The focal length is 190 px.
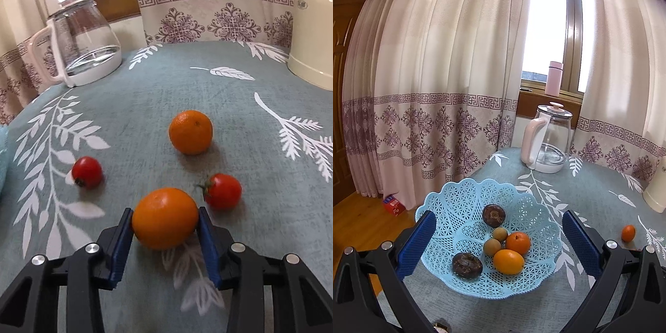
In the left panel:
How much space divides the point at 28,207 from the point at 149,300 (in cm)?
16.1

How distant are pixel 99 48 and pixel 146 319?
49.4cm

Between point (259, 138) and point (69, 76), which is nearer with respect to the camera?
point (259, 138)

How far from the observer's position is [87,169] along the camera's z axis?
0.155 meters

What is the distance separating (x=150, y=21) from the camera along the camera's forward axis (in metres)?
0.383

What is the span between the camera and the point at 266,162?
0.150 meters

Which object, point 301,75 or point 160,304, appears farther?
point 301,75

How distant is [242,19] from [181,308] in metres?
0.577

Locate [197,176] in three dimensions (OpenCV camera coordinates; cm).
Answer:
(2.6, 0.9, 15.6)

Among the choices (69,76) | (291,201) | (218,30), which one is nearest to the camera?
(291,201)

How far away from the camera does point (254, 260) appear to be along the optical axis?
0.209ft

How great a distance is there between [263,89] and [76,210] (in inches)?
10.69

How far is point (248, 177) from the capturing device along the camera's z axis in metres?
0.146

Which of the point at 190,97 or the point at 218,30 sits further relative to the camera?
the point at 218,30

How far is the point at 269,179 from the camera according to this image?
140mm

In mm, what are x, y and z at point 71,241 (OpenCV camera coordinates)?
(-79, 63, 134)

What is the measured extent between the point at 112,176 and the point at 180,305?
0.413ft

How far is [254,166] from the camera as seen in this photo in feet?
0.495

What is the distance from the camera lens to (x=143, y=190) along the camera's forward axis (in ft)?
0.516

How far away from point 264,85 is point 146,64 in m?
0.233

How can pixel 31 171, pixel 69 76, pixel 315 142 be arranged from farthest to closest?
1. pixel 69 76
2. pixel 31 171
3. pixel 315 142

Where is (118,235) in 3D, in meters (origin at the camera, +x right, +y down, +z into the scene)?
(-0.023, 0.034, 0.086)

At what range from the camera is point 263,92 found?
0.216 meters
